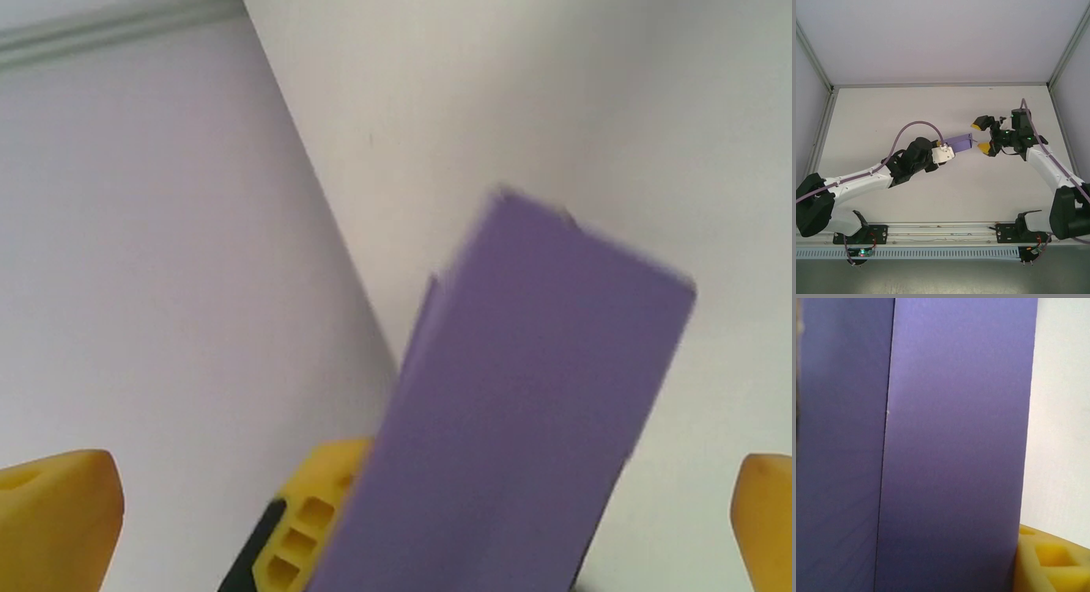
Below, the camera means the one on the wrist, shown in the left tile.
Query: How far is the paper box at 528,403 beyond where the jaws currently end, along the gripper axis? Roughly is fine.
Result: 2cm forward.
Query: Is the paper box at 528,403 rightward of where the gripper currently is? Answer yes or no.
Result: Yes
